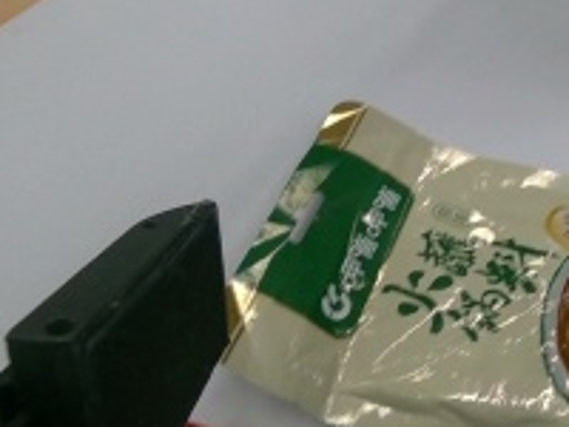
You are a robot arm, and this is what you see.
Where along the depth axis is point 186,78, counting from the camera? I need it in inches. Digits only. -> 12.9
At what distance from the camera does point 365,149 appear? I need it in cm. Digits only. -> 26.2
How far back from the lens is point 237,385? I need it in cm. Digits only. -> 23.6
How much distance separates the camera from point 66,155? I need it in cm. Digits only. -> 31.6
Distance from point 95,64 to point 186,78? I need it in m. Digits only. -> 0.053
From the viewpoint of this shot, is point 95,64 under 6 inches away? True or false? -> false
